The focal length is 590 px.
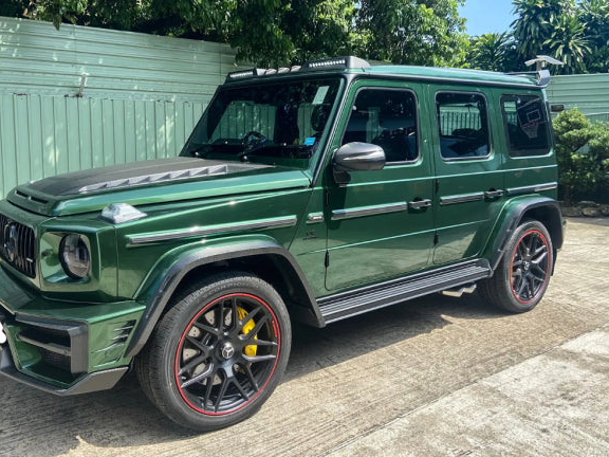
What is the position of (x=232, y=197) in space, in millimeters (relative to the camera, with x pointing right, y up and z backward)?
(-415, 179, -3401)

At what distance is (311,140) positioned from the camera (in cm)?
389

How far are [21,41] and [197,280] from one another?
5.19 m

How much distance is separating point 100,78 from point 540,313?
5833 mm

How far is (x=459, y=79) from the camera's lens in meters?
4.74

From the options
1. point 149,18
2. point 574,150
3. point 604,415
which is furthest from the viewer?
point 574,150

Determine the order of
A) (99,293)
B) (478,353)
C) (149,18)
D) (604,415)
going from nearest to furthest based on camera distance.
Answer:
(99,293) < (604,415) < (478,353) < (149,18)

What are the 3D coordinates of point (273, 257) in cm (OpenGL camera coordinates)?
(-19, -17, -355)

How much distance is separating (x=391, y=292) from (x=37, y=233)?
2.40m

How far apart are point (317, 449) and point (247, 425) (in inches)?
18.1

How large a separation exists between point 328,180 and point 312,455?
165 centimetres

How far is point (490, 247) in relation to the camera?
509cm

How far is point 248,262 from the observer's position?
3618 millimetres

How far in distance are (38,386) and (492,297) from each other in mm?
3866

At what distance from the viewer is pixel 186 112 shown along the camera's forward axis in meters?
8.27

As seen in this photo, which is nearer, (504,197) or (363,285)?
(363,285)

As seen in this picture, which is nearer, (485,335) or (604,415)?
(604,415)

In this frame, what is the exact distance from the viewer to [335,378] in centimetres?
404

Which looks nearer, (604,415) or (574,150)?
(604,415)

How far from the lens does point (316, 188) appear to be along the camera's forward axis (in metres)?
3.74

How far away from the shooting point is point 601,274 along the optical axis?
280 inches

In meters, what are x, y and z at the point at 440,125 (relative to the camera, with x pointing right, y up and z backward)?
(1.03, 0.79, -4.56)

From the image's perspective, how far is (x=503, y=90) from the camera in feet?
17.0
